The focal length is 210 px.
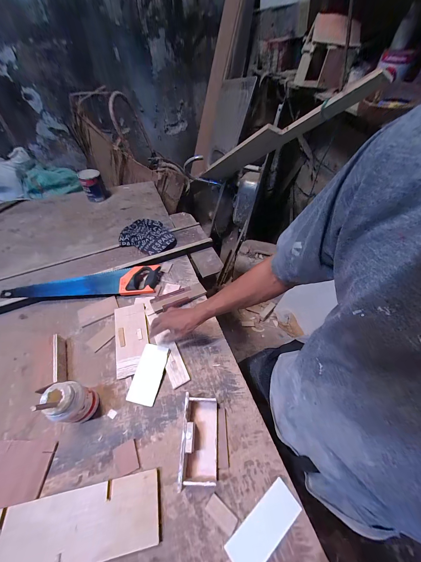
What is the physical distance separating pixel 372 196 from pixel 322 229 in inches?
3.00

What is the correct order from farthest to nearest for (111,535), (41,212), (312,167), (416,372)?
(312,167), (41,212), (111,535), (416,372)

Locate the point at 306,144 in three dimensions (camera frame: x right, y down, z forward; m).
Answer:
(0.560, -0.799, 1.203)

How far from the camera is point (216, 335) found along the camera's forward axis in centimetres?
68.4

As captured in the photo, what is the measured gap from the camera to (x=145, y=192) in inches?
51.07

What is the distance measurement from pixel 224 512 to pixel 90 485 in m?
0.30

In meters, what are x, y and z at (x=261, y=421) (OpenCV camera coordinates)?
(0.132, 0.365, 0.538)

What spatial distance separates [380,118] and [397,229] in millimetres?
1360

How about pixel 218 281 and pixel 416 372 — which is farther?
pixel 218 281

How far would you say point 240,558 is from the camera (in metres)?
0.40

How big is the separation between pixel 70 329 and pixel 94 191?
2.684 feet

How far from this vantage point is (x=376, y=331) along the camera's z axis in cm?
21.6

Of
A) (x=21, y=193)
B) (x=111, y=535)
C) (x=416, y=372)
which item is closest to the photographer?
(x=416, y=372)

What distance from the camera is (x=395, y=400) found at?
0.20 meters

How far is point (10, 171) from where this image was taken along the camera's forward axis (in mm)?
1378

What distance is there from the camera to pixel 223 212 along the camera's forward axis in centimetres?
145.5

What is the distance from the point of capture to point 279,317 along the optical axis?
4.734ft

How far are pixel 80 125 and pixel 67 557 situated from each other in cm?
170.4

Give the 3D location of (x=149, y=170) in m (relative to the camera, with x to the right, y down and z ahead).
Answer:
(-0.394, -0.711, 1.329)

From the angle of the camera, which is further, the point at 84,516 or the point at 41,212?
the point at 41,212

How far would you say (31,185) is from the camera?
1.25 metres

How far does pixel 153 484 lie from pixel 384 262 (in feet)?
2.00

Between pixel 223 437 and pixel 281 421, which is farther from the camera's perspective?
pixel 223 437
